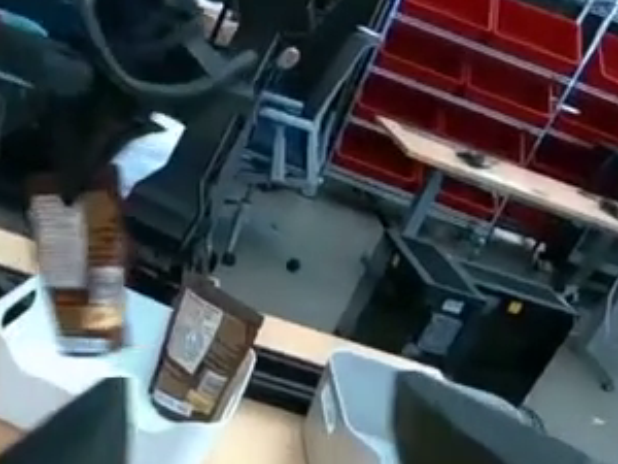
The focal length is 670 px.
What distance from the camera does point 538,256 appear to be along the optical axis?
493.1 cm

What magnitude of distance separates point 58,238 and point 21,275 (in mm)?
256

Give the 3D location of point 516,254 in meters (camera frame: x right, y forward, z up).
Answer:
(1.401, 4.950, -0.174)

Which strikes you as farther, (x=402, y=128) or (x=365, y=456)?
(x=402, y=128)

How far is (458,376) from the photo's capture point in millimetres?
2474

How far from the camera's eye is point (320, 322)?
3031mm

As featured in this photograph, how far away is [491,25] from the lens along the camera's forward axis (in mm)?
4324

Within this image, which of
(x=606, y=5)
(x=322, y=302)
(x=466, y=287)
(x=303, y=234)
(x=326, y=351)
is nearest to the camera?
(x=326, y=351)

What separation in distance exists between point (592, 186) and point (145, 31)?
14.278 ft

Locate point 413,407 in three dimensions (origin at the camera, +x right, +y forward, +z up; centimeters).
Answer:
(1.4, 9.8, -2.5)

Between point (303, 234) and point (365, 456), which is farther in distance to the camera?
point (303, 234)

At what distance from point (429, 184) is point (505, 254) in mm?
1810

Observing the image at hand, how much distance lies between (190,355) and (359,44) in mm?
3054

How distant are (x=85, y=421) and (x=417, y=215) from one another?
3.318 meters

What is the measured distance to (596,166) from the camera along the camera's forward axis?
4476mm

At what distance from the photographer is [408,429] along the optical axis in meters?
0.097

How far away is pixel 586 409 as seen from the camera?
321.9cm

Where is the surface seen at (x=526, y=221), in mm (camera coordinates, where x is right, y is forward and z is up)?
(1454, 4925, 53)

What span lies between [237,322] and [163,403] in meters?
0.108

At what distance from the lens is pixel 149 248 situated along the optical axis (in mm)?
564

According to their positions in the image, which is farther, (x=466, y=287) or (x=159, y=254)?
(x=466, y=287)

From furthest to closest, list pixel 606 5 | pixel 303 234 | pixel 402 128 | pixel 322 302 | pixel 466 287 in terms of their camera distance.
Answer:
pixel 606 5 → pixel 303 234 → pixel 402 128 → pixel 322 302 → pixel 466 287

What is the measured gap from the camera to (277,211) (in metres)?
4.230
